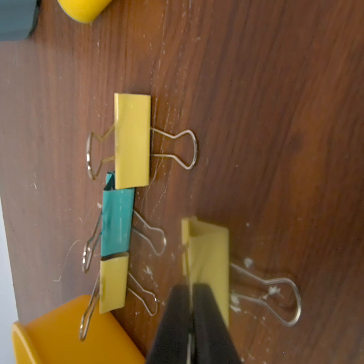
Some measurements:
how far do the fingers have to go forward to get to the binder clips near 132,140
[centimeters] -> 6.8 cm more.
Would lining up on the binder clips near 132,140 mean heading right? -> No.
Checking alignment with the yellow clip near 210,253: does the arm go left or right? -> Confirmed: right.
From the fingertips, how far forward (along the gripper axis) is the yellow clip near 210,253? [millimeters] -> About 26 mm along the axis.
